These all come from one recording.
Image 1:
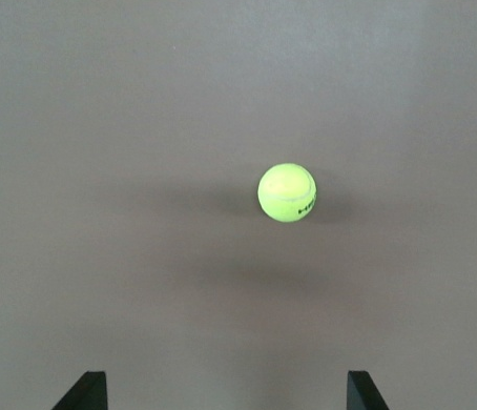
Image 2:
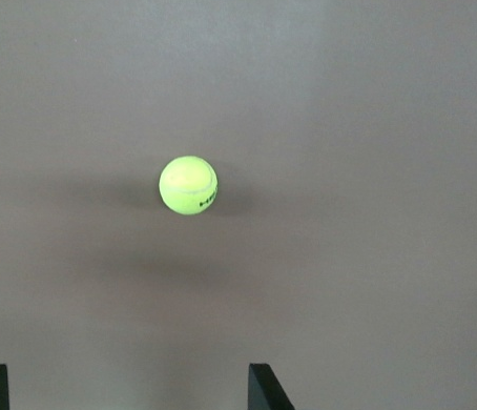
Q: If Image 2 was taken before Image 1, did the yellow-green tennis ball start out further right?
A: No
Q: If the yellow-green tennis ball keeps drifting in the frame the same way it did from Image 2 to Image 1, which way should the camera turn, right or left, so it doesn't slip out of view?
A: Right
